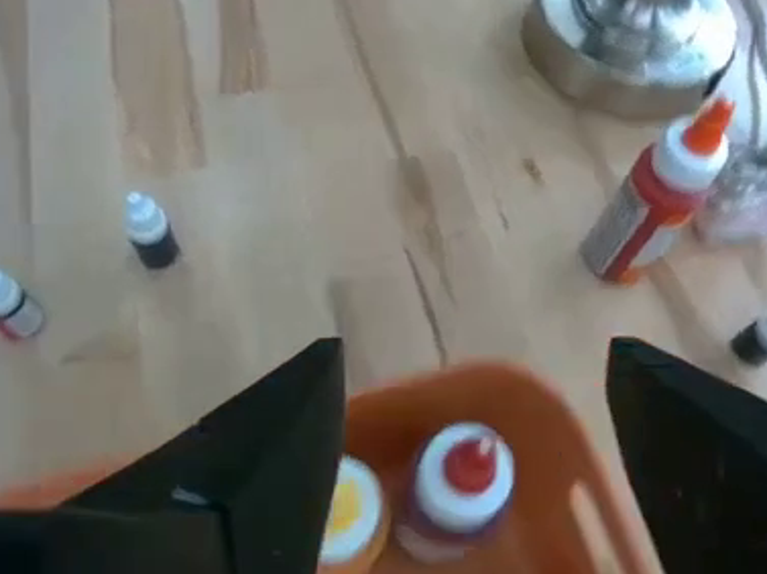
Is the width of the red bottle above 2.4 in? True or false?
False

